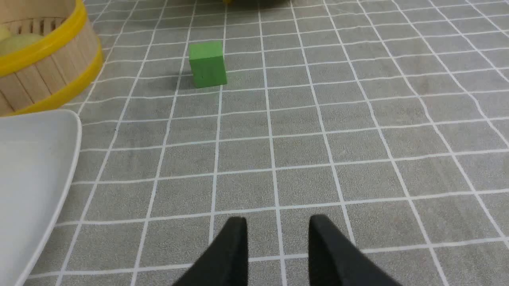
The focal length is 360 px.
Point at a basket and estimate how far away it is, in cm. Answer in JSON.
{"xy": [39, 75], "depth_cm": 35.9}
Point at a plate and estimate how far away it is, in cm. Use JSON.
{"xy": [32, 179], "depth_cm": 29.9}
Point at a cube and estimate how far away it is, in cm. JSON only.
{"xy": [206, 63], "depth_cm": 37.9}
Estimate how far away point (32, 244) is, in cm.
24.9
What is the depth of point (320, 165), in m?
0.298
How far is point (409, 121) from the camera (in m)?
0.331
